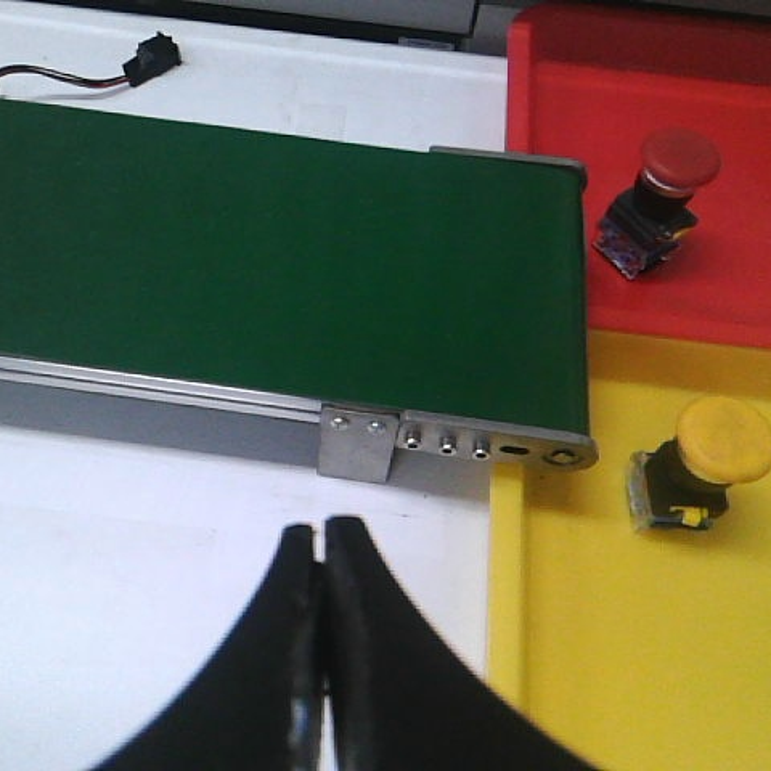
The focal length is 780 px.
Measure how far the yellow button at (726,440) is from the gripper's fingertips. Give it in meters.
About 0.250 meters.
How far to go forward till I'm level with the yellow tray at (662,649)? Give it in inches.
Something like 6.8 inches.
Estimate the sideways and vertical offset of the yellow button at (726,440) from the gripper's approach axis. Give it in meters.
You'd move 0.159 meters to the right and 0.065 meters down.
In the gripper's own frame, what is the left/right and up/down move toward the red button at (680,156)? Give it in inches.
Aligning the claw with the red button at (680,156) in the gripper's own frame takes 6.9 inches to the right and 1.3 inches up.
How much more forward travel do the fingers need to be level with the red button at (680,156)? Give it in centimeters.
About 29.8 centimeters, forward only.
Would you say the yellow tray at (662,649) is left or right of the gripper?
right
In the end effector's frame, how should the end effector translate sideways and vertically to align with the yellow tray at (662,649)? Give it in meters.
Aligning the claw with the yellow tray at (662,649) in the gripper frame takes 0.145 meters to the right and 0.160 meters down.
